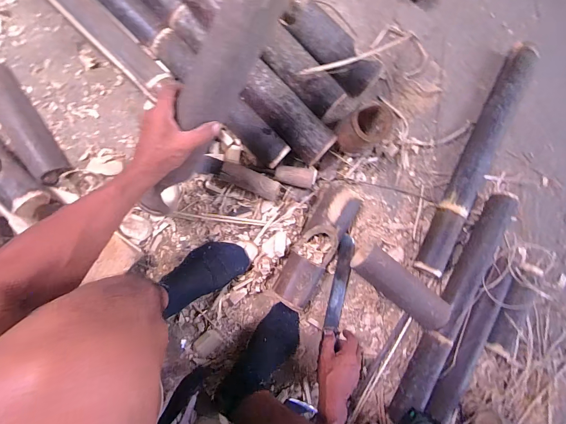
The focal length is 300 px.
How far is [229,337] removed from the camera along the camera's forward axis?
63.5 centimetres

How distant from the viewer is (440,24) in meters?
0.738

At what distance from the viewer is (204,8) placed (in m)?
0.511

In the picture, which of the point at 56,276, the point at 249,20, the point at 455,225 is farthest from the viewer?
the point at 455,225

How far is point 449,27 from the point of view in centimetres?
74.0

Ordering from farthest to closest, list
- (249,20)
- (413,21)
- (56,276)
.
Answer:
(413,21) > (249,20) > (56,276)

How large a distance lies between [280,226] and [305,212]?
0.066m

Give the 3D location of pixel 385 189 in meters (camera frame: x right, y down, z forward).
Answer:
(0.242, -0.053, 0.699)

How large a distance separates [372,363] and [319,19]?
2.472 feet

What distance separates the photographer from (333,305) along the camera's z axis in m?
0.665

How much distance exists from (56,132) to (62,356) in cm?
61.6

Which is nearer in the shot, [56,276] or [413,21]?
[56,276]

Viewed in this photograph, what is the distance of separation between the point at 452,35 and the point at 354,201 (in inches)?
20.17

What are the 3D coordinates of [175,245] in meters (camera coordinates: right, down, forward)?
(-0.229, 0.073, 0.634)

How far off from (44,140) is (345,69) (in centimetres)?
62.1

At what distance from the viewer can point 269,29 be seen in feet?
1.286

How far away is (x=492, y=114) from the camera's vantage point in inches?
27.02

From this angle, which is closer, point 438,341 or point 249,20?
point 249,20

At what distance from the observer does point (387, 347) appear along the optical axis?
67.9cm

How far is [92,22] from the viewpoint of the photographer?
0.567 m

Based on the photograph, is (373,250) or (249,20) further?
(373,250)

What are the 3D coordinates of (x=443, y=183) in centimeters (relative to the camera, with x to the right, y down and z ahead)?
(39.2, -6.9, 72.2)

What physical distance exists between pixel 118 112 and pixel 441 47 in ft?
2.550
